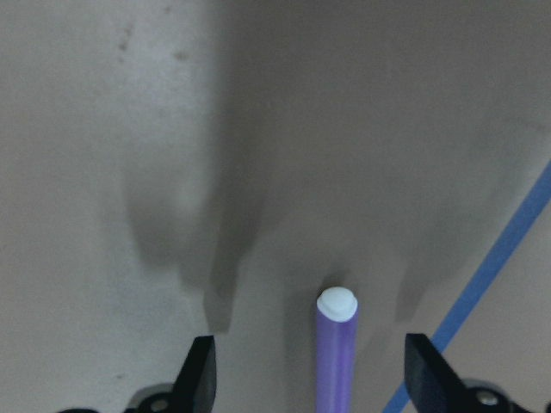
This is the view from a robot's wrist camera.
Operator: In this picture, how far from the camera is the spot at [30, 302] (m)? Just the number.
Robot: 0.142
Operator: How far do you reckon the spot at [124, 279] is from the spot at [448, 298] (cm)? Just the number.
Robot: 12.8
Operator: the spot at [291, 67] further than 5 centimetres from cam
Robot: yes
